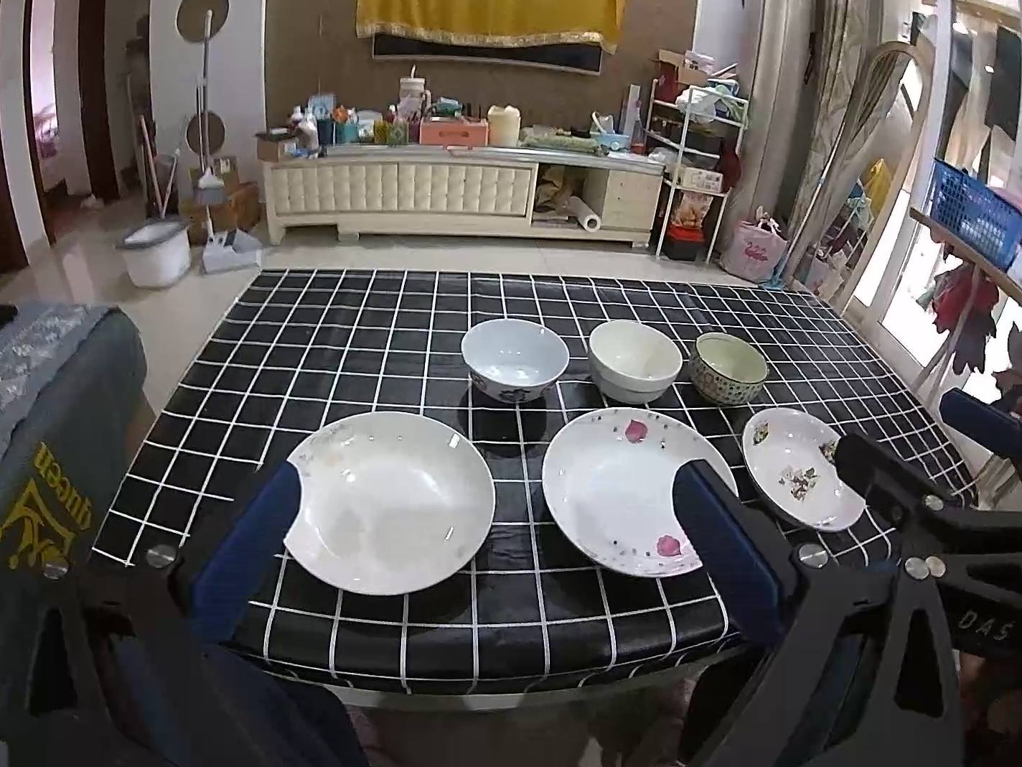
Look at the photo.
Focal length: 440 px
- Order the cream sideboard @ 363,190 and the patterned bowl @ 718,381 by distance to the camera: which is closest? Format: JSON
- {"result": "patterned bowl"}
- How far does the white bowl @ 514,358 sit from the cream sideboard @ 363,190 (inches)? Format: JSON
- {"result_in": 55.5}
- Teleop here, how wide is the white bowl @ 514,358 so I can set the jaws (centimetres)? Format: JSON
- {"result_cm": 10.8}
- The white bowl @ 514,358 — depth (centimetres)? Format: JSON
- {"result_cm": 49.3}
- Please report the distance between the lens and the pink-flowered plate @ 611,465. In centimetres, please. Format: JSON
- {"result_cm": 39.2}
